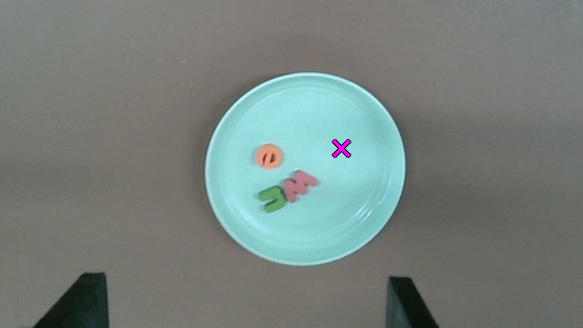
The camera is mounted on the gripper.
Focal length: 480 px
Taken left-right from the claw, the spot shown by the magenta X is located 7.4 cm right.
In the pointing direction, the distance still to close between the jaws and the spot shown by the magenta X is 32.3 cm.
